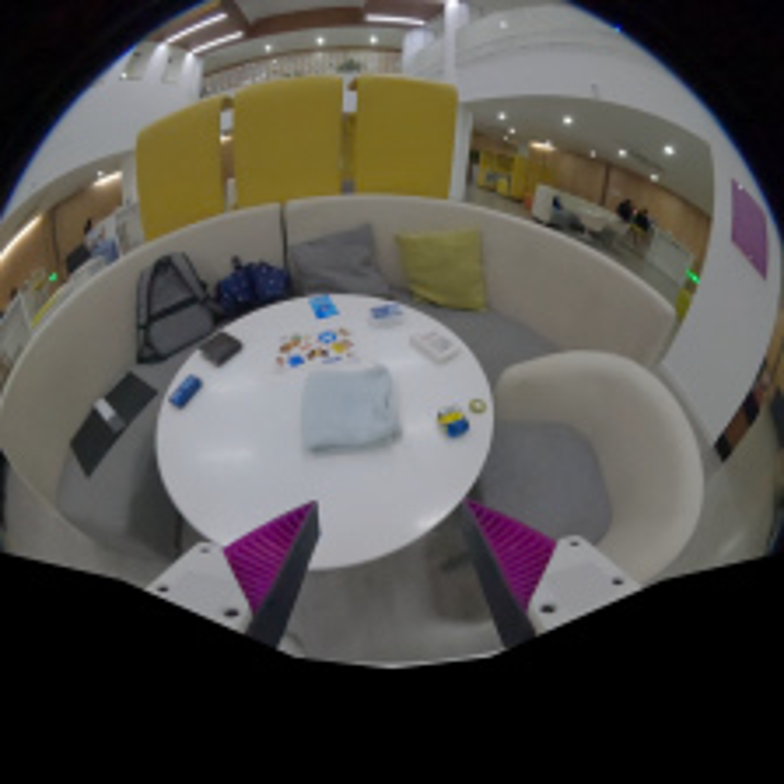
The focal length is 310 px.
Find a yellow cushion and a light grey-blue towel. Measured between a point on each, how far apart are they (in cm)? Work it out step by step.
Yellow cushion: at (442, 267), depth: about 134.7 cm
Light grey-blue towel: at (341, 411), depth: about 62.2 cm
Offset across the image: about 70.7 cm
Depth offset = 134.7 - 62.2 = 72.5 cm
Straight-line distance = sqrt(offset across the image^2 + depth offset^2) = sqrt(70.7^2 + 72.5^2) = 101.3 cm
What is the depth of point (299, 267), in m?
1.346
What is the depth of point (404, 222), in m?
1.353
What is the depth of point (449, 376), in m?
0.730
